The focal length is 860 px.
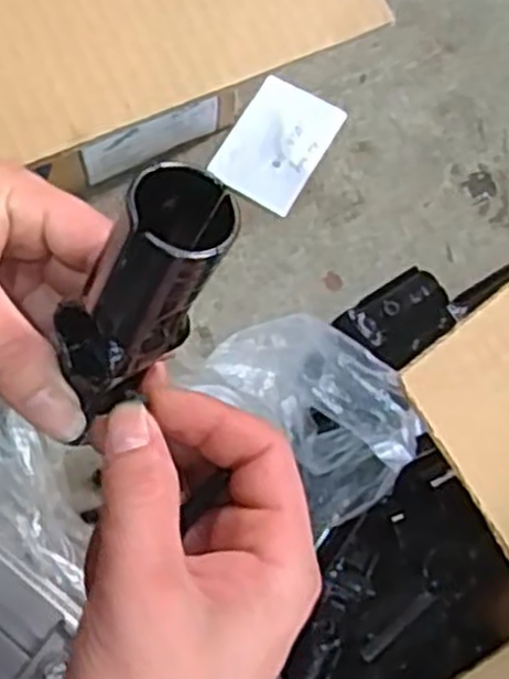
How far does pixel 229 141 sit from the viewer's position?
627 mm

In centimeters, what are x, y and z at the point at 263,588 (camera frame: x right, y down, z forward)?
(0.2, 7.2, 26.8)

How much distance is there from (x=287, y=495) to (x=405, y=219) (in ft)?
1.235

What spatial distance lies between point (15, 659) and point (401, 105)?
45.4cm

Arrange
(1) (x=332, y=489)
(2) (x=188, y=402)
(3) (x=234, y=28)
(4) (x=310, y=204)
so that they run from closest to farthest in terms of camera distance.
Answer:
1. (2) (x=188, y=402)
2. (3) (x=234, y=28)
3. (1) (x=332, y=489)
4. (4) (x=310, y=204)

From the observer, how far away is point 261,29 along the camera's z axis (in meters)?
0.344

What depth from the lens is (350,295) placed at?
60.6cm

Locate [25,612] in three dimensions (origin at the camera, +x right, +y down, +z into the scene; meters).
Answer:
(-0.106, 0.123, 0.410)

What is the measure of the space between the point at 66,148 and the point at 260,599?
0.179m

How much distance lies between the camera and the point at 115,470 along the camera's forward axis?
0.892ft

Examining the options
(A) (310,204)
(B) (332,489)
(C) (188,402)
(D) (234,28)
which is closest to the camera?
(C) (188,402)

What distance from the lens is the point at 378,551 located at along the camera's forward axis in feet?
1.719

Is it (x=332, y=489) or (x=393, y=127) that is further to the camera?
(x=393, y=127)

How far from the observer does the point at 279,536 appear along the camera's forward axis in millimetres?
276

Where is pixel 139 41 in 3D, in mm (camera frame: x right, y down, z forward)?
(-47, -122, 336)

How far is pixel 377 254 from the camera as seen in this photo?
2.016ft

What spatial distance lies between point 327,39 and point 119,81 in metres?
0.088

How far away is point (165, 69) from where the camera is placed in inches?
13.17

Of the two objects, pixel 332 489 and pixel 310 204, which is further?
pixel 310 204

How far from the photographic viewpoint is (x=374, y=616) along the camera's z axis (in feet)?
1.684

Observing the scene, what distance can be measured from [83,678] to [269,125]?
460 millimetres

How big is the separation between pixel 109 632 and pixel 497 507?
217 mm
